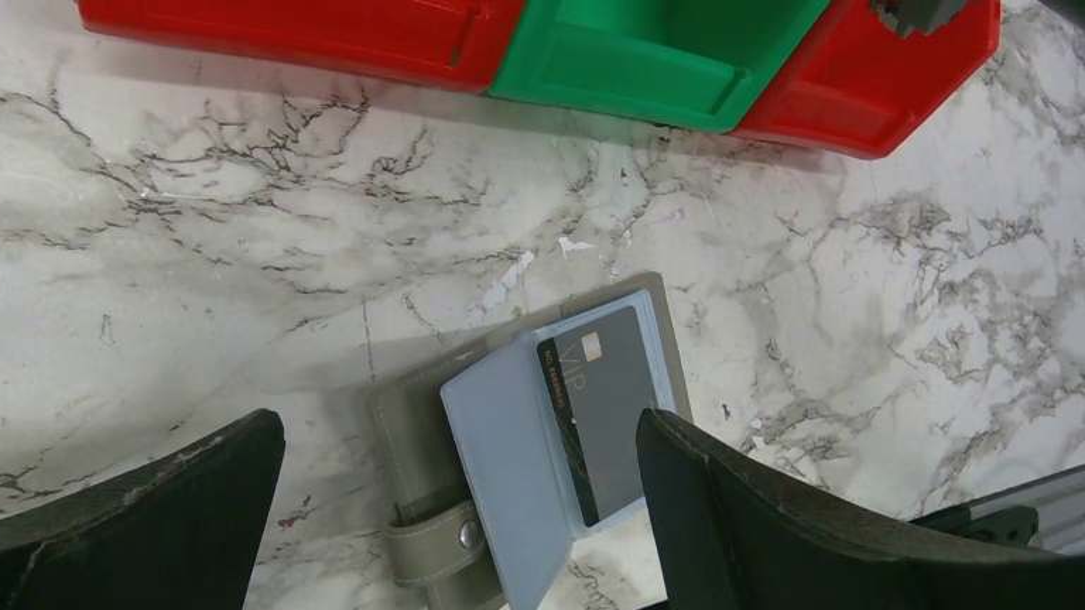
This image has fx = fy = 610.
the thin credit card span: 3.3 inches
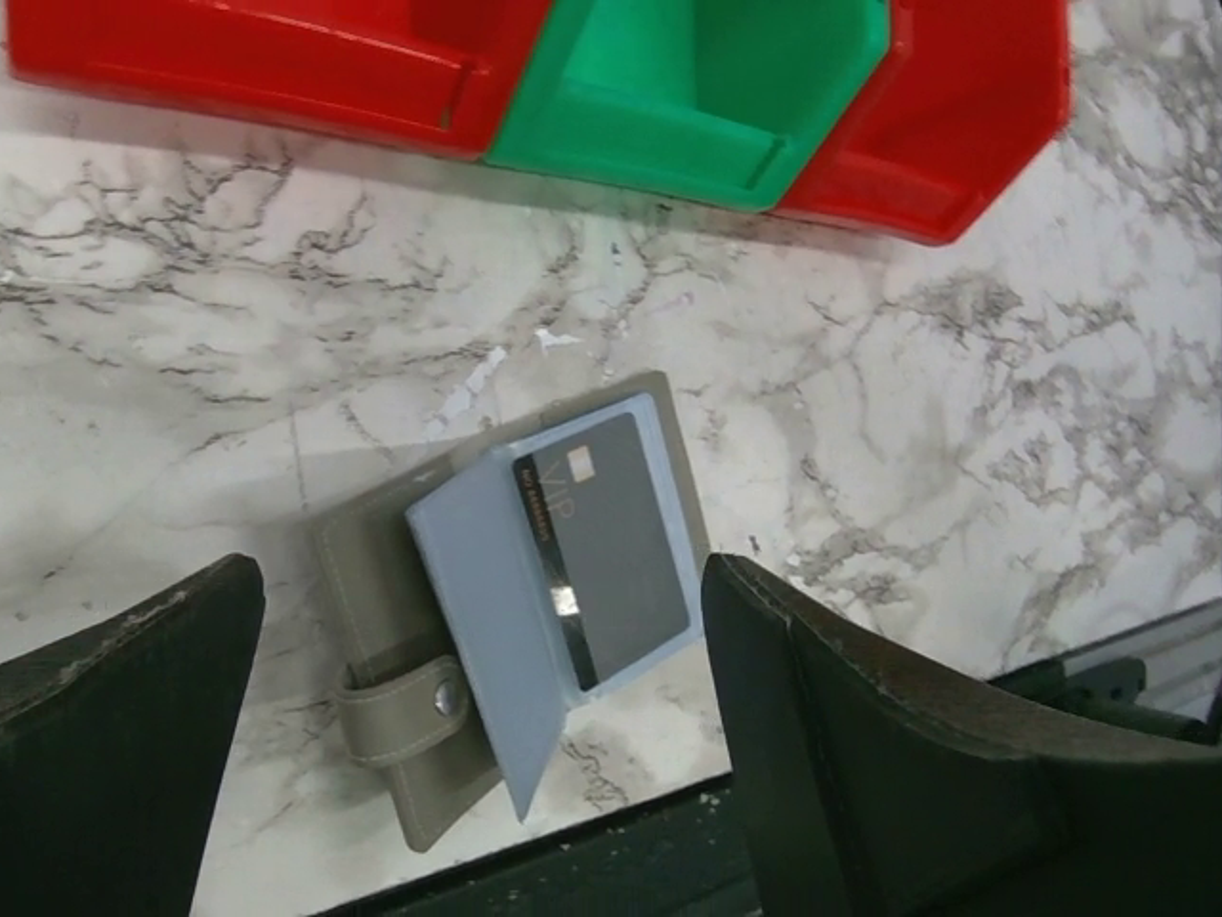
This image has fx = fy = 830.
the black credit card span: 3.3 inches
